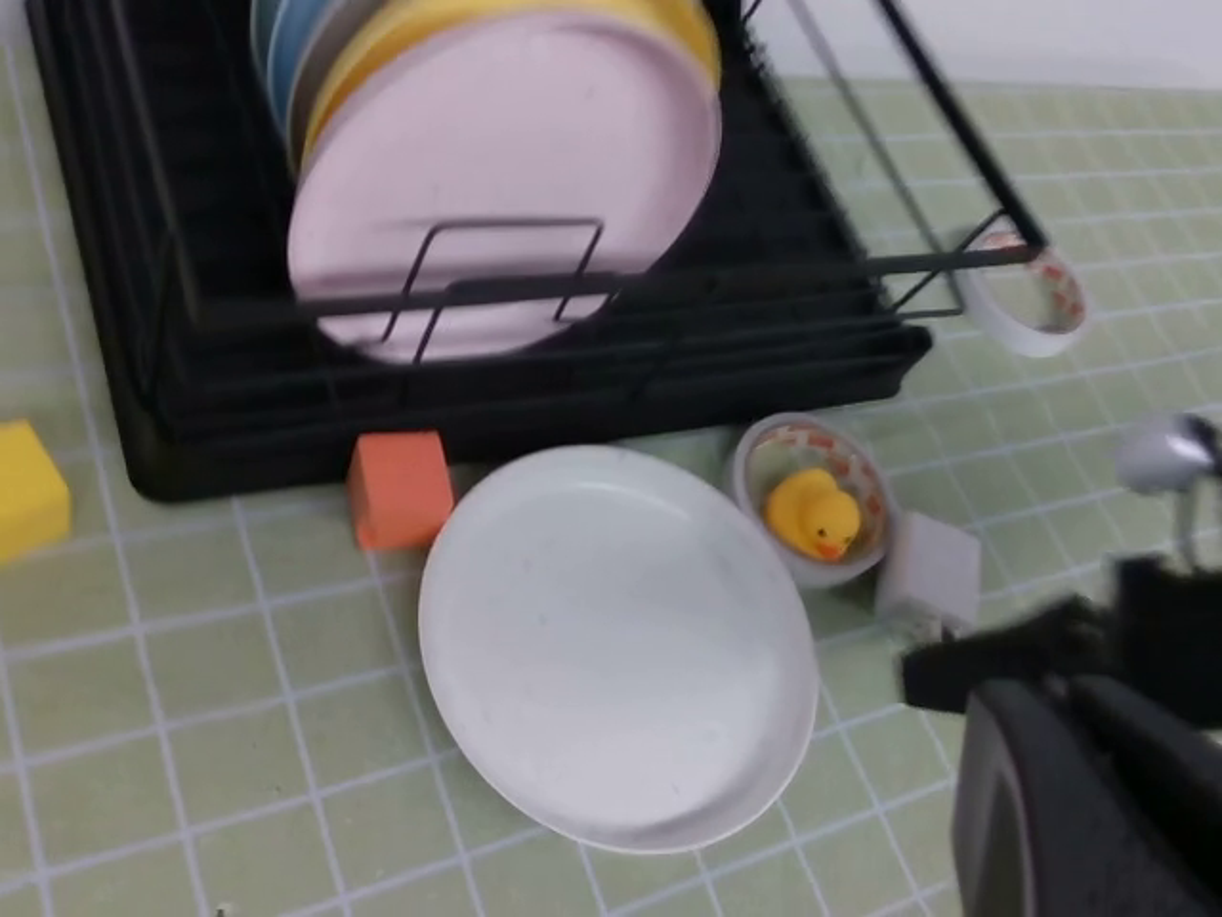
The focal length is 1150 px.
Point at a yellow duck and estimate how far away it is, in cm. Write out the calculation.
Location: (812, 514)
Edge pixels: (780, 483), (847, 549)
Apparent span = √((847 − 780)² + (549 − 483)²) = 94 px
Real span ≈ 4.8 cm
Distance from the camera = focal length × real span ÷ apparent span = 1150 × 4.8 ÷ 94 = 58.7 cm
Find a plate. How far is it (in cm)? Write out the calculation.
Location: (617, 648)
Edge pixels: (465, 498), (771, 803)
Apparent span = √((771 − 465)² + (803 − 498)²) = 432 px
Real span ≈ 19.4 cm
Distance from the camera = focal length × real span ÷ apparent span = 1150 × 19.4 ÷ 432 = 51.6 cm
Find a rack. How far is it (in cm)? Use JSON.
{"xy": [766, 314], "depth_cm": 65.0}
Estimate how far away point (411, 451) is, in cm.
50.2
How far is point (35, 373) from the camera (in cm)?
49.5
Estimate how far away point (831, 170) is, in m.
0.804
